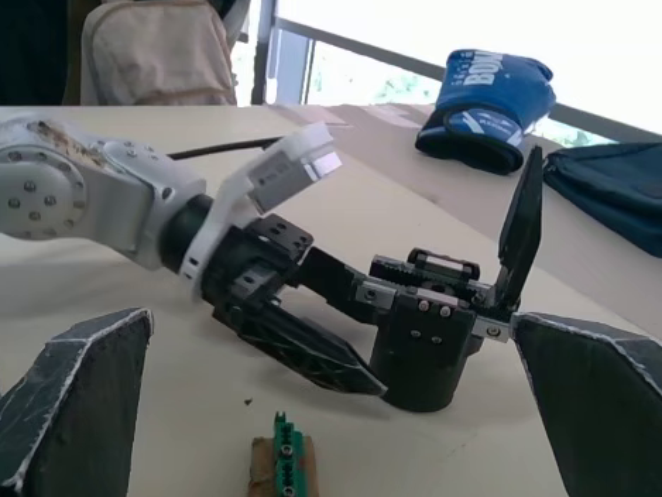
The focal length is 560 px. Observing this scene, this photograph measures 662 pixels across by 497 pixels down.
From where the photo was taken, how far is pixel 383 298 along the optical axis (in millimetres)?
280

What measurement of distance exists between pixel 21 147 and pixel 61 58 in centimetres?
75.5

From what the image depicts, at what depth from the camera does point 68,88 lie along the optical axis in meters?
0.931

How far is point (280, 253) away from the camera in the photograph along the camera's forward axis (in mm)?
281

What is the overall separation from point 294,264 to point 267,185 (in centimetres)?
4.2

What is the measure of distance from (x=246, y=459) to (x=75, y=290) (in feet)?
0.522

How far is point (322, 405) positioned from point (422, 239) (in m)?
0.239

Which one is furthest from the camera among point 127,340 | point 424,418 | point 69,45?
point 69,45

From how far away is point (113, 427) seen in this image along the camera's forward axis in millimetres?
80

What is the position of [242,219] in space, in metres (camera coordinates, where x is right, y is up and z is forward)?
(-0.045, 0.015, 0.285)

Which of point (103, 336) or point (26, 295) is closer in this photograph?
point (103, 336)

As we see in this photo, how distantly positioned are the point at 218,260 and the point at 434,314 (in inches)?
4.27

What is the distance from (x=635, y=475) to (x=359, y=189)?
494 millimetres

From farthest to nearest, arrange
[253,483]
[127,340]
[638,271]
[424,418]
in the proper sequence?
1. [638,271]
2. [424,418]
3. [253,483]
4. [127,340]

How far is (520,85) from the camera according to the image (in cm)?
77.9

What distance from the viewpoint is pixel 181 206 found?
0.294 m

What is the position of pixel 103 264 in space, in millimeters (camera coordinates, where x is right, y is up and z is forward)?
(-145, -10, 351)

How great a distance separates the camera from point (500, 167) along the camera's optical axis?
0.689 metres

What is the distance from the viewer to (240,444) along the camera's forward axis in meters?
0.237

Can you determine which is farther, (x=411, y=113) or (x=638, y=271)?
(x=411, y=113)

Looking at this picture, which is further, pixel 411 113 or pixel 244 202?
pixel 411 113

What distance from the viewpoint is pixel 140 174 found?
0.291 metres

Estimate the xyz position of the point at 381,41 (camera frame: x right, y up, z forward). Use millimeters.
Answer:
(118, 480, 1309)
